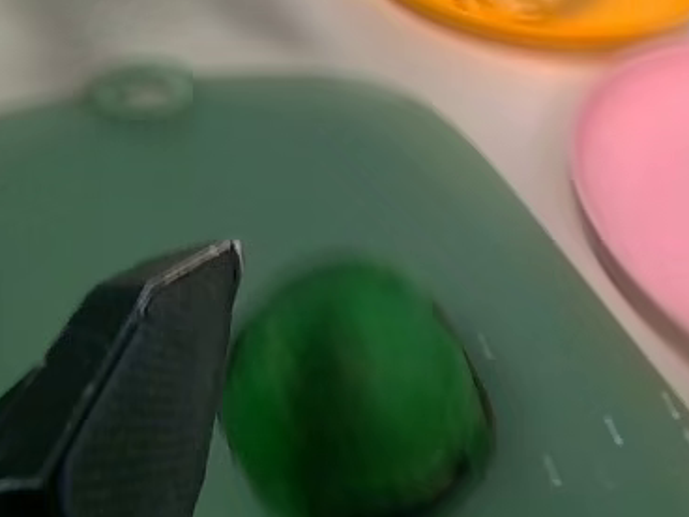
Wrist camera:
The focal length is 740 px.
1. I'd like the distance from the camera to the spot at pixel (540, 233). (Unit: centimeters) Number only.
24.5
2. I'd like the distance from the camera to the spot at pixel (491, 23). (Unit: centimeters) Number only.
31.2
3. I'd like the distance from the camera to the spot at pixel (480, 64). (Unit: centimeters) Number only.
31.7
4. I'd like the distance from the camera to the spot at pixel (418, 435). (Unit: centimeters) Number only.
14.1
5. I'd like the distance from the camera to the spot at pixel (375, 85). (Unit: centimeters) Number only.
30.1
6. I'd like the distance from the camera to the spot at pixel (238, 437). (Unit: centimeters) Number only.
14.8
